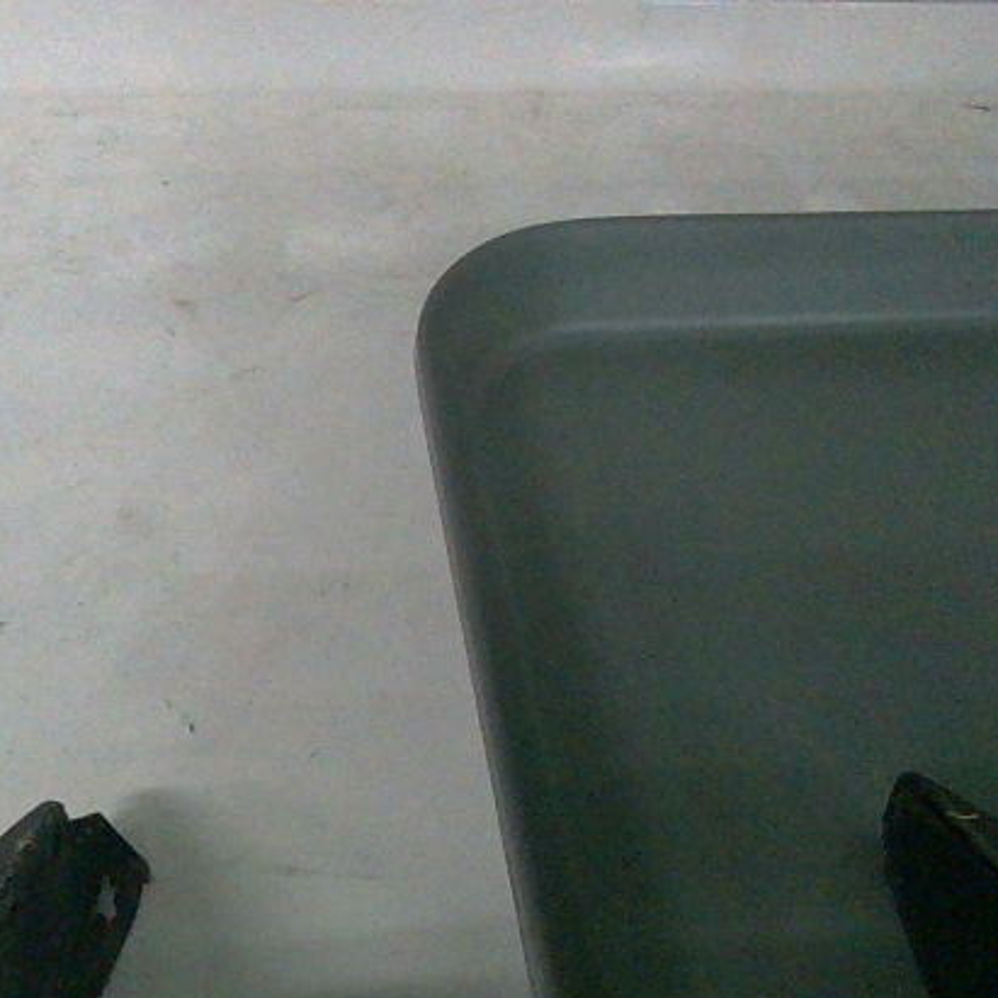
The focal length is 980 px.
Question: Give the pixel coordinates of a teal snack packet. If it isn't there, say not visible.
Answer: not visible

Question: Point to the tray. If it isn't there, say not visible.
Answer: (x=807, y=537)

